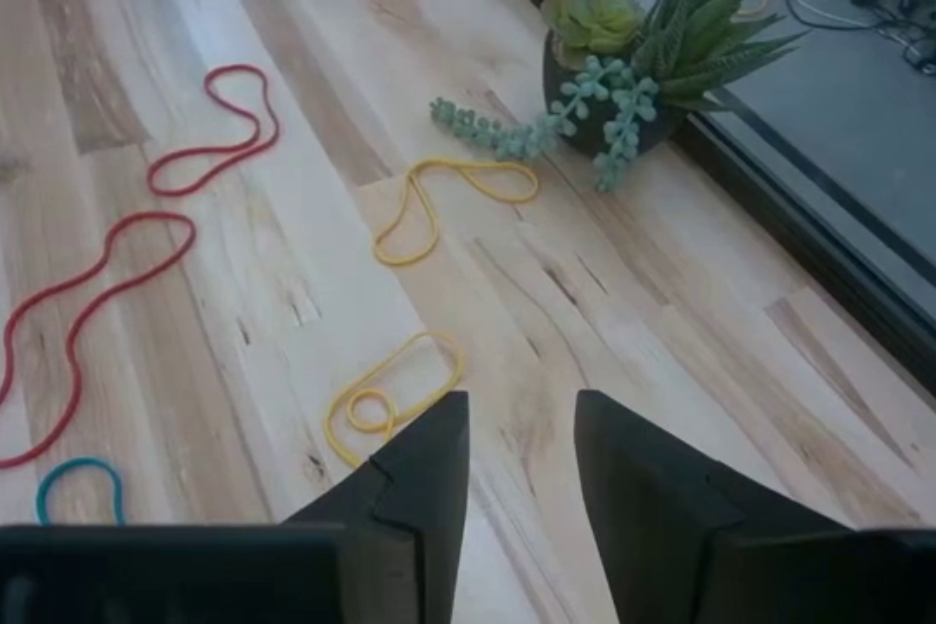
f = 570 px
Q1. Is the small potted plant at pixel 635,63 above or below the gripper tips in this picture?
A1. above

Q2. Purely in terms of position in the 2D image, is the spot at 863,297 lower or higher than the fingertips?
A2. higher

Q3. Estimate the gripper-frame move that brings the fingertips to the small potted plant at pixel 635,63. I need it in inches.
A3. 3.1 inches right, 3.0 inches up, 9.5 inches forward

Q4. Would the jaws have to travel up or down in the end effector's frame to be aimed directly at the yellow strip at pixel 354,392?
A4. down

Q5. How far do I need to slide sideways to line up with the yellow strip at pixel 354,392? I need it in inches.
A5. 2.6 inches left

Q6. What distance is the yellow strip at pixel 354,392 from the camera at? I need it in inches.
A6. 10.4 inches

